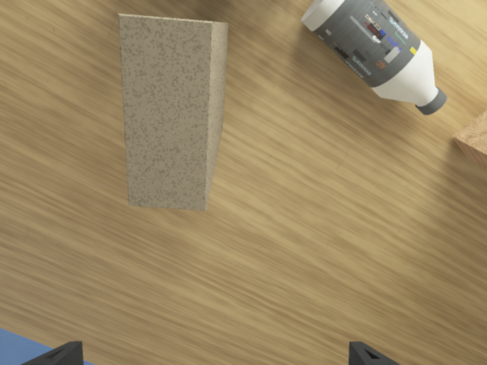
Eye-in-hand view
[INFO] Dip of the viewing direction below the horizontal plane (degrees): 66°
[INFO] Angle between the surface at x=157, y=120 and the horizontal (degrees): 0°
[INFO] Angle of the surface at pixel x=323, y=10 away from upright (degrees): 62°
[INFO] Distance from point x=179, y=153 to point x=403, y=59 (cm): 26 cm
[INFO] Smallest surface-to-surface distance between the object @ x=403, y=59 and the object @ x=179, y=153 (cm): 8 cm
